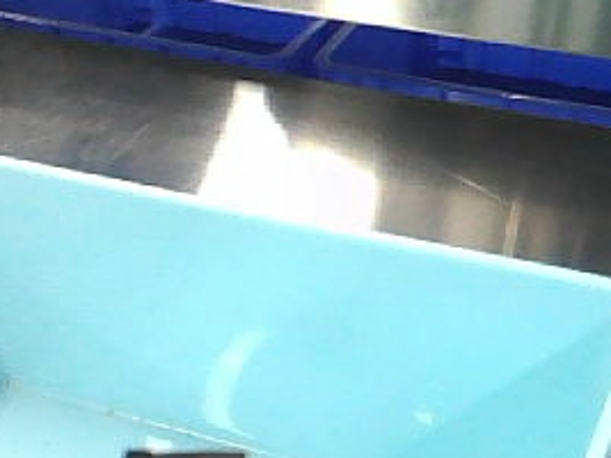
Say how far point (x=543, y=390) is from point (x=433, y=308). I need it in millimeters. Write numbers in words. Forty-one millimetres.
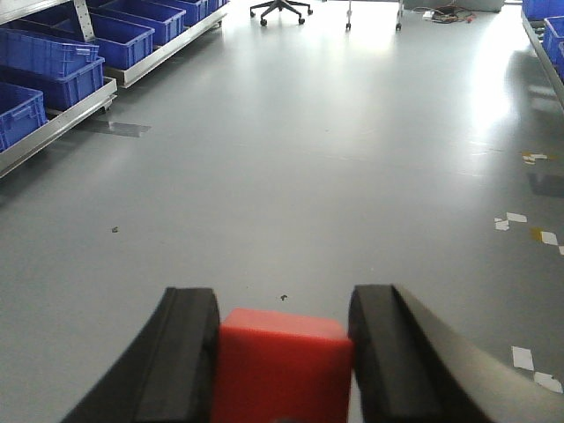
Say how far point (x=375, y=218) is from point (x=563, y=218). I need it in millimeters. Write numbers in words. Seven hundred five millimetres.
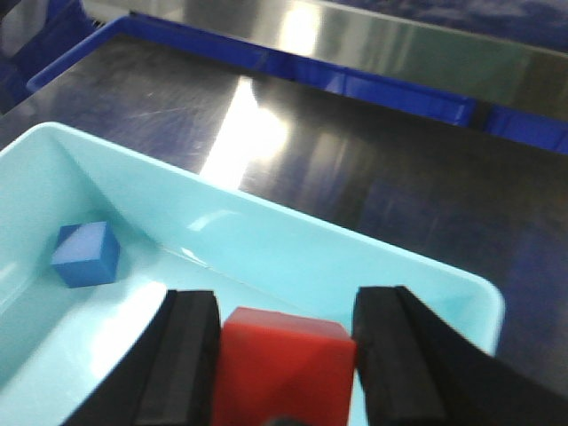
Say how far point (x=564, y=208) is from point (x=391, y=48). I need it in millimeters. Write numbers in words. Two hundred twelve millimetres.
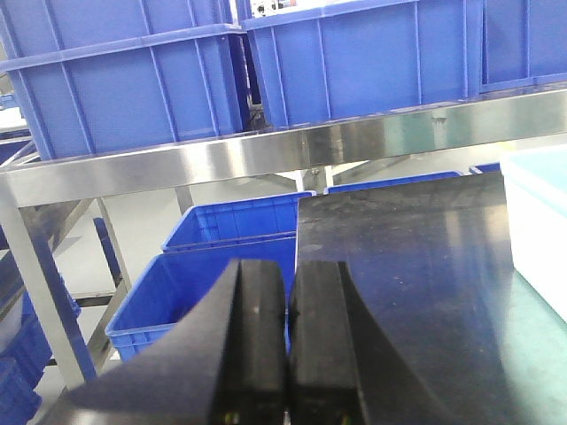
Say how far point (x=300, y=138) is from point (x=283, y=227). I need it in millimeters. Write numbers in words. Eight hundred sixty-nine millimetres.
